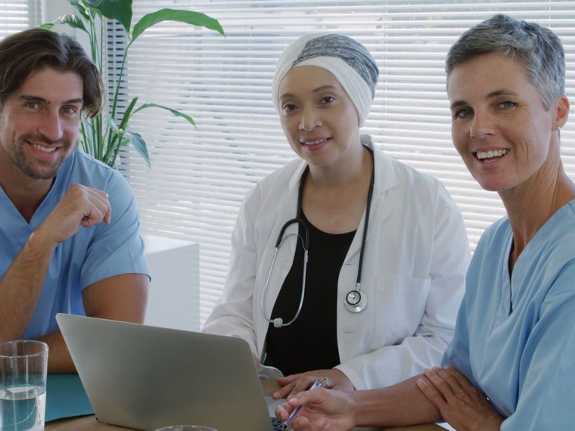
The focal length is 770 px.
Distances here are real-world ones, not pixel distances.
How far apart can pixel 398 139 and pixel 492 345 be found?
185 centimetres

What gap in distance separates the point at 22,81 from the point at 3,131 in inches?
6.0

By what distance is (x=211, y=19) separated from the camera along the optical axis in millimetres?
3291

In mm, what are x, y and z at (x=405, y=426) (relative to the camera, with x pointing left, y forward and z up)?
(-231, 1501, -410)

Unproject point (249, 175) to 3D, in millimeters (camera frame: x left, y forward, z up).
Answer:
(185, 3713, 196)

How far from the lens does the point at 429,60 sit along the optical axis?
10.2 ft

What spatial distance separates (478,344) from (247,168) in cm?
228

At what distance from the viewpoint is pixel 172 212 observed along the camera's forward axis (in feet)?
13.3

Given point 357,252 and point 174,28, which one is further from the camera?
point 174,28

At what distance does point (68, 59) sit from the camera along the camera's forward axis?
211 centimetres

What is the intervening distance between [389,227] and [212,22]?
1613 mm

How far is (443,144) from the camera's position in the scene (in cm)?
312

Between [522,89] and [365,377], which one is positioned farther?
[365,377]

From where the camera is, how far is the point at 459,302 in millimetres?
2067

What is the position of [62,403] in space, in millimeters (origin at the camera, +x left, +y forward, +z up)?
(456, 1551, -381)

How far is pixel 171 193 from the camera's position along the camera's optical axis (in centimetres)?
402

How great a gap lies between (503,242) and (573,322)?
40 cm

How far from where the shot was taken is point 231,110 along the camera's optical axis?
3.75 m

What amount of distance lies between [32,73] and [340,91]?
83cm

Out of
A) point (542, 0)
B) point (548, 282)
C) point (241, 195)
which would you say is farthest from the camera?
point (241, 195)

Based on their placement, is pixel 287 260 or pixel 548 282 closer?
pixel 548 282

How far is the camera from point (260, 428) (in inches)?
52.5

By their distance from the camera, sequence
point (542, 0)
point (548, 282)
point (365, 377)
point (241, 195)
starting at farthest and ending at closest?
1. point (241, 195)
2. point (542, 0)
3. point (365, 377)
4. point (548, 282)
